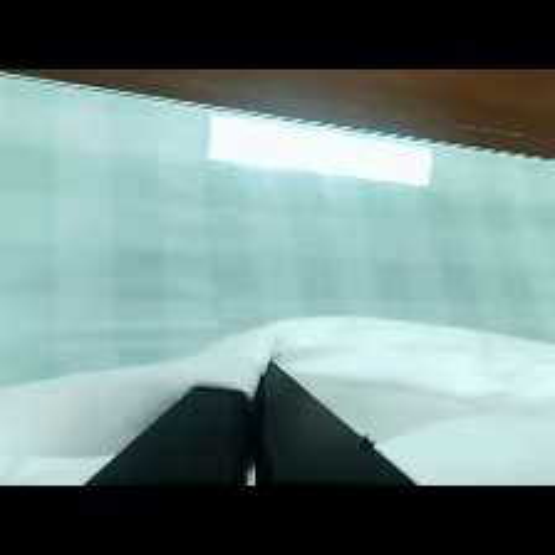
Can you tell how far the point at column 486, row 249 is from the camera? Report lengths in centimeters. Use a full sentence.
The point at column 486, row 249 is at a depth of 59.3 centimeters.
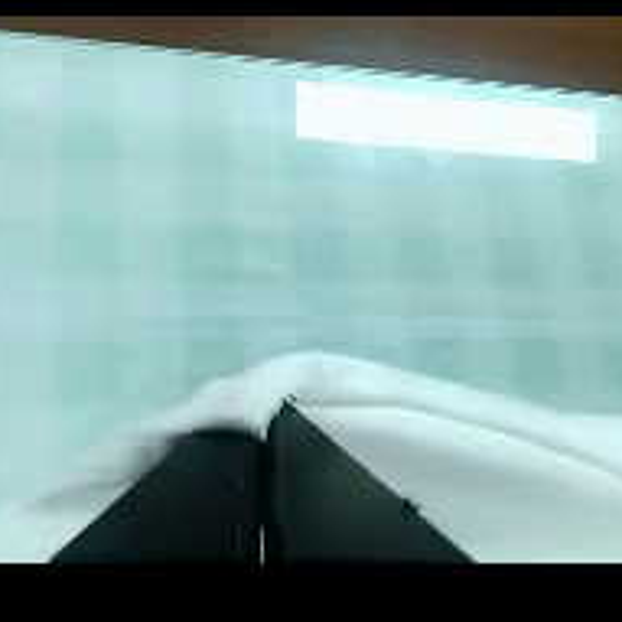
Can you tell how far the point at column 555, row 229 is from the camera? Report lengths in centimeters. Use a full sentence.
The point at column 555, row 229 is at a depth of 60.9 centimeters.
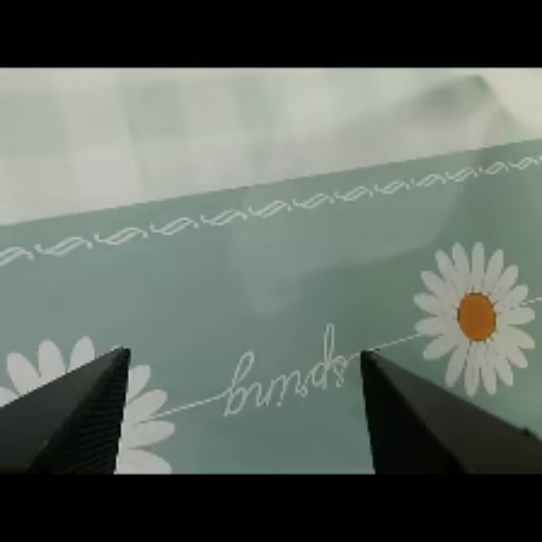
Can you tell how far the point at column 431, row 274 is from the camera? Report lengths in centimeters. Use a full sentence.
The point at column 431, row 274 is at a depth of 44.7 centimeters.
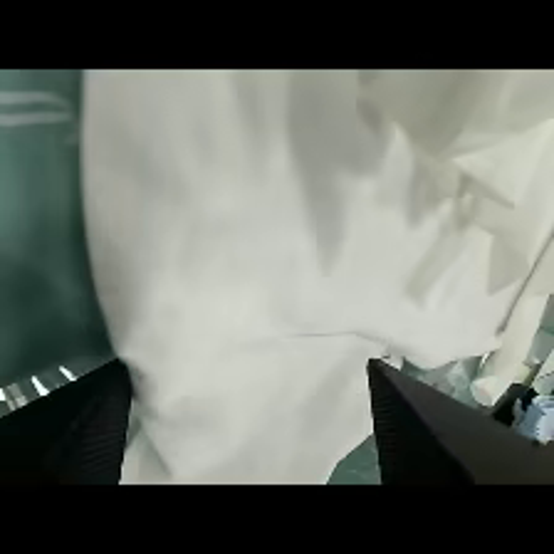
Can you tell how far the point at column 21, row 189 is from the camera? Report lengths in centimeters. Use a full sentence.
The point at column 21, row 189 is at a depth of 12.7 centimeters.
